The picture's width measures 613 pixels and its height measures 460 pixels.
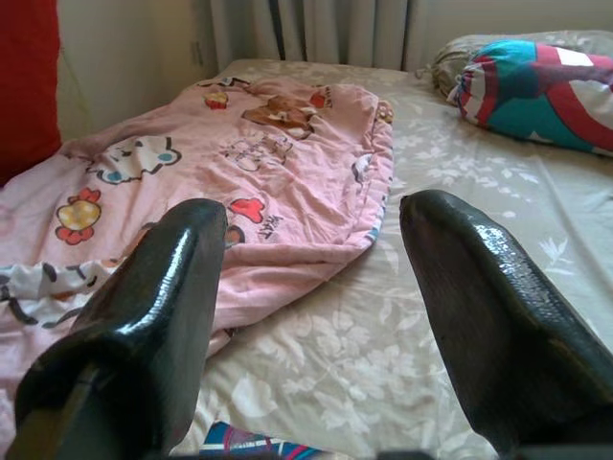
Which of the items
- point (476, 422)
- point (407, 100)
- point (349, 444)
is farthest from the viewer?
point (407, 100)

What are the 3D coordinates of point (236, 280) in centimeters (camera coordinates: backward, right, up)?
(-50.8, -9.2, -6.9)

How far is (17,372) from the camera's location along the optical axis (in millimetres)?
398

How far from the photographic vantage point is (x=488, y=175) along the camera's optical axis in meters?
0.815

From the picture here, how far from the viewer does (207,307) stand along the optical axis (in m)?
0.082

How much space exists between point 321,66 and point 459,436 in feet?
4.152

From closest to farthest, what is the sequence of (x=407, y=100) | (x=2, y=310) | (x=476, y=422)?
(x=476, y=422) < (x=2, y=310) < (x=407, y=100)

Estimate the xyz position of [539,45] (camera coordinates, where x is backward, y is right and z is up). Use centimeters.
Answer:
(-92.0, 57.0, 44.3)

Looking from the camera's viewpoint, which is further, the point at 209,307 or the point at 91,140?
the point at 91,140

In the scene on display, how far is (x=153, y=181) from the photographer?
74.5 cm

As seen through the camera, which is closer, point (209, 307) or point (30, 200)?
point (209, 307)

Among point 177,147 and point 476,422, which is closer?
point 476,422

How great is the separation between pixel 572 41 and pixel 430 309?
1.318m

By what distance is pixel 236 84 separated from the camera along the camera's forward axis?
3.707ft

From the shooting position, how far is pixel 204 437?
0.396 metres

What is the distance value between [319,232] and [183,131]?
478mm

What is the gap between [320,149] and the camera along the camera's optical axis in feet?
2.836

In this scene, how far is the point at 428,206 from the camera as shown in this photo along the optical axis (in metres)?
0.088

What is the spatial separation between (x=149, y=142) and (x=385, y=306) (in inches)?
24.79

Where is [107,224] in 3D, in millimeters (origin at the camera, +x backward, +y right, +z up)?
(-642, -332, 6)

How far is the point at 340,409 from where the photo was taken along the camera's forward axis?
42.7 centimetres

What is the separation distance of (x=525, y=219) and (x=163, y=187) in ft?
2.229

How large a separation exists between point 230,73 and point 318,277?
1037 mm
